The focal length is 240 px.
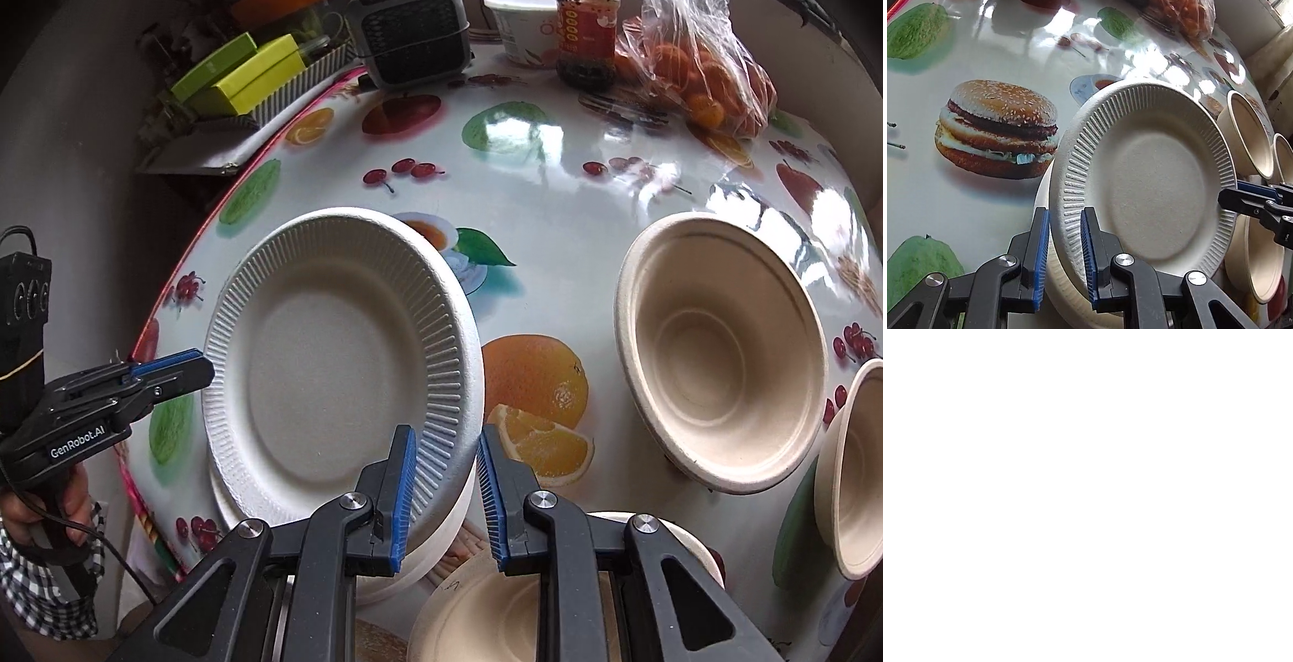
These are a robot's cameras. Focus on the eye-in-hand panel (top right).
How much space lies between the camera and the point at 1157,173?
6.87 inches

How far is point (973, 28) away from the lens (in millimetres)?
188

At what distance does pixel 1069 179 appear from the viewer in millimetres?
133

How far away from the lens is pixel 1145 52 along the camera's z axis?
0.30 m

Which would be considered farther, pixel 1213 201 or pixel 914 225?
pixel 1213 201

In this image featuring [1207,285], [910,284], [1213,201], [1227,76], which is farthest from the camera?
[1227,76]

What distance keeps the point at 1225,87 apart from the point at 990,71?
0.43m

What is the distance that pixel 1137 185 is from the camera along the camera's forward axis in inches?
6.49

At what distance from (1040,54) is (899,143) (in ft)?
0.50

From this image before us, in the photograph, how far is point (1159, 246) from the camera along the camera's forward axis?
6.37 inches

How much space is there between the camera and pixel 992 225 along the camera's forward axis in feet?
0.47

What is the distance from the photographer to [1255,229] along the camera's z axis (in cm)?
25.5

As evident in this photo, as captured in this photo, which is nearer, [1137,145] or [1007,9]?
[1137,145]

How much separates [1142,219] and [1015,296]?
0.11 m

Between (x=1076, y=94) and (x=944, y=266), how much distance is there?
0.585 ft

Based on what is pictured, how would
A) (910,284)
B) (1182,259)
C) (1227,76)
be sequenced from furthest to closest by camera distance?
(1227,76) → (1182,259) → (910,284)

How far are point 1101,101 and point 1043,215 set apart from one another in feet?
0.27

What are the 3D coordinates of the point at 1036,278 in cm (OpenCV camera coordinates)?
(-1.7, 4.0, 7.4)

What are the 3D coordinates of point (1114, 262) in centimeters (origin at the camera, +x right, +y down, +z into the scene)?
(0.9, 3.6, 8.1)

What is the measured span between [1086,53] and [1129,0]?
0.23 m

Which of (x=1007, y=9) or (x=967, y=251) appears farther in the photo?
(x=1007, y=9)

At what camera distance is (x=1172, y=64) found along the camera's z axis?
0.32 meters

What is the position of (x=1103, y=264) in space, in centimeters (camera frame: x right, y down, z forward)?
(0.5, 3.6, 8.0)
